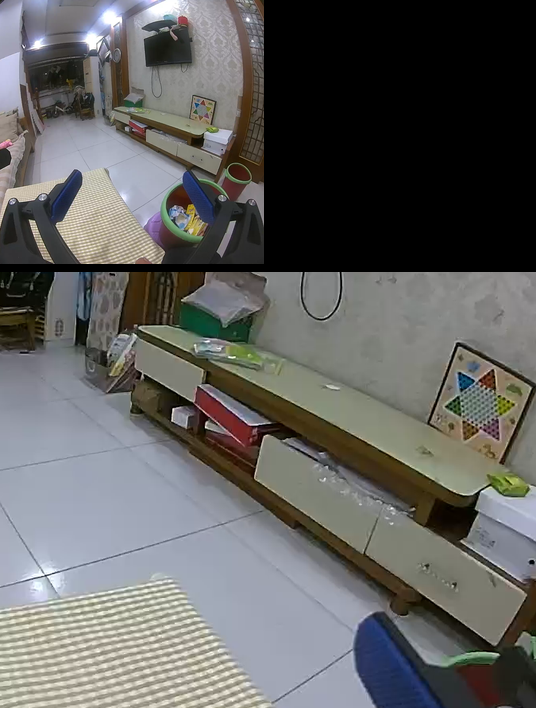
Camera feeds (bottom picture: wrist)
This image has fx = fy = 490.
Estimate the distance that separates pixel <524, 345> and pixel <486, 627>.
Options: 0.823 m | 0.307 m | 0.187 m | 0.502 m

0.823 m

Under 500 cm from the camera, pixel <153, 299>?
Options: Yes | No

Yes

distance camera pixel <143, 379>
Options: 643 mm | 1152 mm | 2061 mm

2061 mm

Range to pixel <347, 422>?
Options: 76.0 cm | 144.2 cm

144.2 cm

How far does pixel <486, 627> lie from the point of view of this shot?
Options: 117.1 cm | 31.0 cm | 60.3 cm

117.1 cm

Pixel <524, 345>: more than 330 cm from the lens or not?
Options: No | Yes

No

